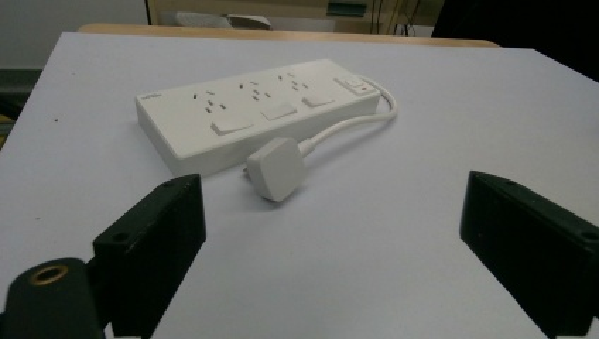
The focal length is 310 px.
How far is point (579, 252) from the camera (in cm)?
6.2
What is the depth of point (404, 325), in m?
0.168
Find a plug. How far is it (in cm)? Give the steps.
Pixel: (276, 164)
Endpoints: (254, 186), (300, 153)
Size in the image = √((300 − 254)² + (186 − 153)²) = 57 px
True size ≈ 3.9 cm
Depth = focal length × true size / size in the image = 310 × 3.9 / 57 = 21.2 cm
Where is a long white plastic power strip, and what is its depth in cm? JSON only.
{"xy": [208, 122], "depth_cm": 23.3}
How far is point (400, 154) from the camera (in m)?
0.284
